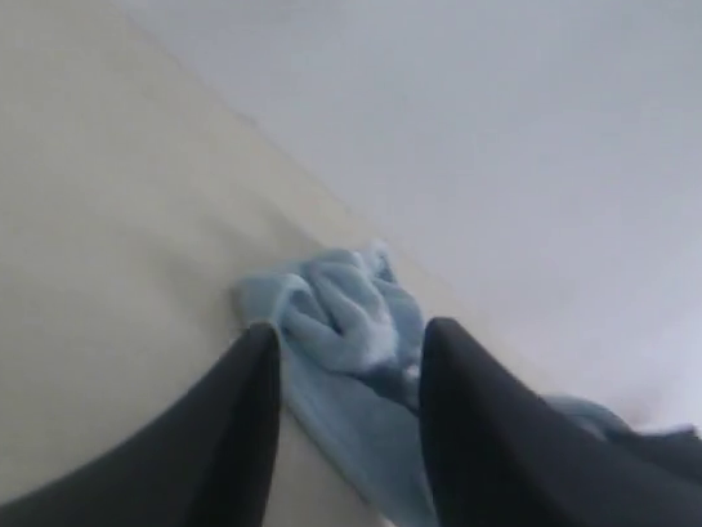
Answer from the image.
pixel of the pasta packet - Not in the image.
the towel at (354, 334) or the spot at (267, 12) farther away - The spot at (267, 12).
